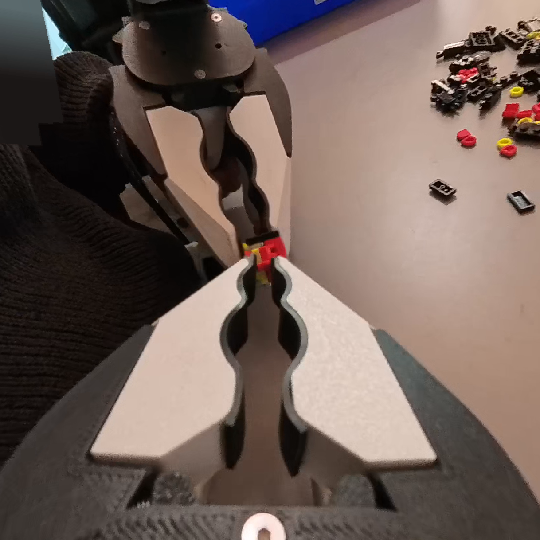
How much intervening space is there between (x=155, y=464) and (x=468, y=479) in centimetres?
5.4

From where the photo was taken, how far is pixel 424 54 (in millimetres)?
351

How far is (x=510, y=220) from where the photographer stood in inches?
8.36

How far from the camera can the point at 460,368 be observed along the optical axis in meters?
0.172

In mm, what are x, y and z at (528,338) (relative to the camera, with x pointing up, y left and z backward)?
(-33, -123, -170)

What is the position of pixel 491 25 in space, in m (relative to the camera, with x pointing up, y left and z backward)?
(0.220, -0.200, -0.339)

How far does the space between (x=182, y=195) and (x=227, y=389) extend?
12.3cm

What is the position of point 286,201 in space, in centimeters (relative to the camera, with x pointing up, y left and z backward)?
(3.5, -0.9, -18.9)

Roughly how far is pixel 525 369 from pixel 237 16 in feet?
1.705

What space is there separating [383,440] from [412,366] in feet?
0.074

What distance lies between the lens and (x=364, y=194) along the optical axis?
26.9 centimetres

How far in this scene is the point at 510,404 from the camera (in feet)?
0.513

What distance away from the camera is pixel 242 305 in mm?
103

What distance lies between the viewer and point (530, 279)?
0.614 feet

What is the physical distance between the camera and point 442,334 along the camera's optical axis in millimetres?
186

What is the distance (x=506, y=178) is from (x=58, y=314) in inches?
11.12

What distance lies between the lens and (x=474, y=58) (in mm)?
307
